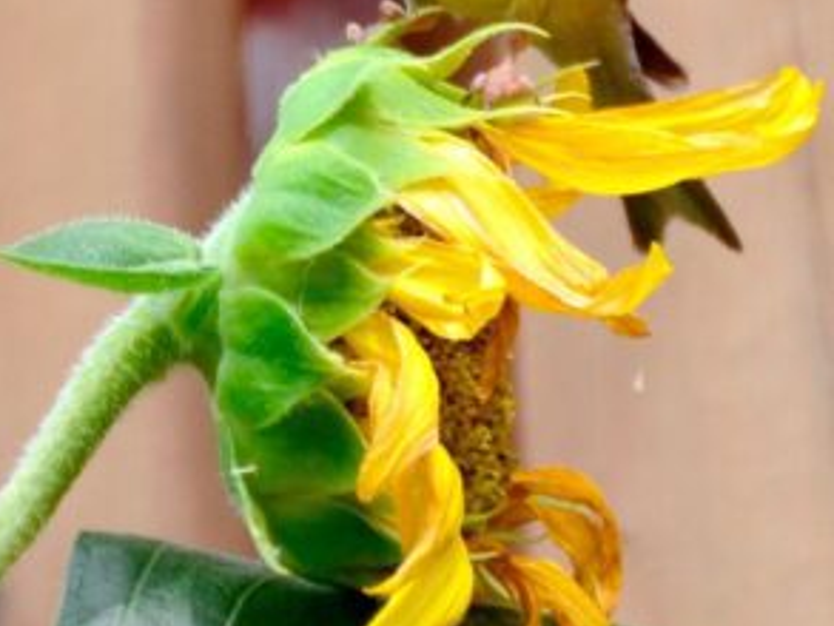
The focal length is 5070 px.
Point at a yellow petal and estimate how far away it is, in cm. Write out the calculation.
Location: (664, 135)
Edges: (499, 149), (815, 115)
Span in pixels = sqrt((815 - 499)^2 + (149 - 115)^2) = 318 px
True span: about 4.4 cm
Depth = focal length * true span / span in pixels = 5070 * 4.4 / 318 = 70.2 cm
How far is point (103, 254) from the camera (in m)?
0.684
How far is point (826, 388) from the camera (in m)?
0.836
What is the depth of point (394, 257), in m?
0.683
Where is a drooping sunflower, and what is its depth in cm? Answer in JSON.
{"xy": [436, 331], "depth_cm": 67.9}
